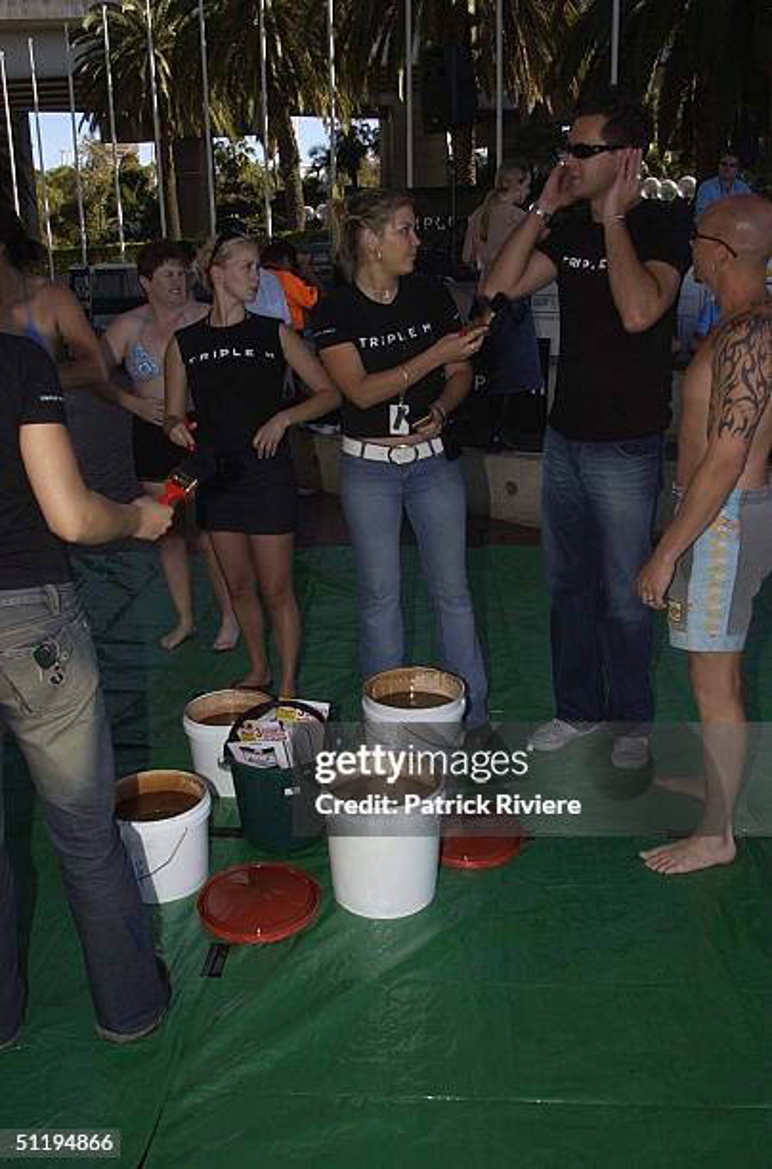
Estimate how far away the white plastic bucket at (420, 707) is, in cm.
343.9
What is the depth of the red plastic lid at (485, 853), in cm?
343.4
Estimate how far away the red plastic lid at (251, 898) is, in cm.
318.0
